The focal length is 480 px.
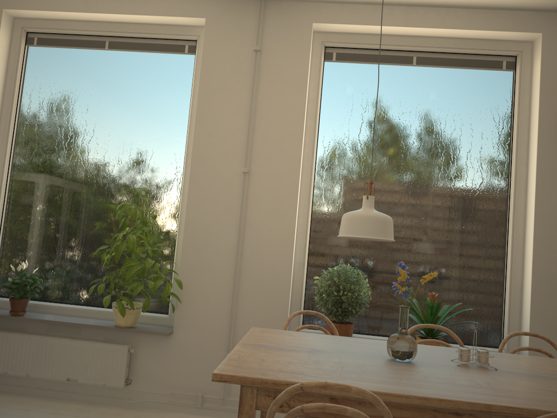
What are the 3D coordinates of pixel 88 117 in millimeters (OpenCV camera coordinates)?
(-1442, -670, 3668)

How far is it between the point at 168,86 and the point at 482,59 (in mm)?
2306

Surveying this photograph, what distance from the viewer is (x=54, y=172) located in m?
3.65

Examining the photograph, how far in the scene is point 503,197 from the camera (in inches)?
132

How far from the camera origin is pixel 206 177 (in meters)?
3.37

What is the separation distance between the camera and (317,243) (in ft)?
11.3

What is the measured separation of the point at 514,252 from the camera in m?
3.28

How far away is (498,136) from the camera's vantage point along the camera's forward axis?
11.1 feet

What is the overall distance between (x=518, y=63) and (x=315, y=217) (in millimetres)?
1802

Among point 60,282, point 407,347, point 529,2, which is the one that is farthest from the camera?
point 60,282

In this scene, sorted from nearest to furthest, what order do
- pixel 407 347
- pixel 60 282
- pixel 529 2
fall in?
1. pixel 407 347
2. pixel 529 2
3. pixel 60 282

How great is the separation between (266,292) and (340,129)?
128cm

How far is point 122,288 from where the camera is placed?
139 inches

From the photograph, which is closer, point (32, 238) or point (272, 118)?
point (272, 118)

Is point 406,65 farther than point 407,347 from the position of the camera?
Yes

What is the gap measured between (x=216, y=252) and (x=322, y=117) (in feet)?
4.05

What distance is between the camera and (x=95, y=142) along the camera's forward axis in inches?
144

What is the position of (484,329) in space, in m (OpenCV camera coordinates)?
(1.40, 0.84, 3.29)

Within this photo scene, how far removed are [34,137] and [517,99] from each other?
356 centimetres

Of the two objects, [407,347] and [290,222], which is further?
[290,222]

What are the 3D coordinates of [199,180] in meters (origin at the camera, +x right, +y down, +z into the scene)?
(-0.55, -0.17, 3.37)

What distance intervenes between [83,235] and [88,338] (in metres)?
0.75

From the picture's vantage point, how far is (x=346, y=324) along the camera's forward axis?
3.15 m
